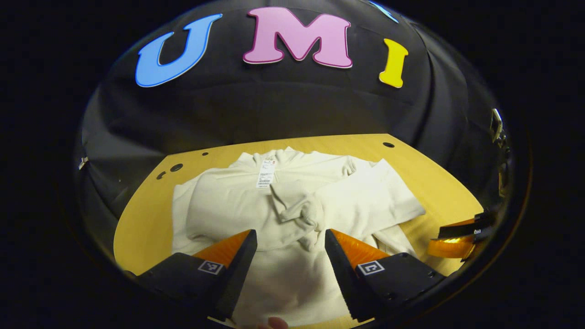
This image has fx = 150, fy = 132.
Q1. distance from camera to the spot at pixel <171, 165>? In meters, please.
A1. About 0.424 m.

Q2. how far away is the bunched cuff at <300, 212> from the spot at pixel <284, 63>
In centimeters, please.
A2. It comes to 45.2 cm.

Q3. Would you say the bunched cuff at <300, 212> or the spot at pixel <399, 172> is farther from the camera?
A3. The spot at pixel <399, 172> is farther.

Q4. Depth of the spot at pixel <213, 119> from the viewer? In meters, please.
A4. Roughly 0.418 m.

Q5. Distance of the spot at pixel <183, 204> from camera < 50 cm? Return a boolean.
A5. True

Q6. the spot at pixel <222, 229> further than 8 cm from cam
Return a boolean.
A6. True

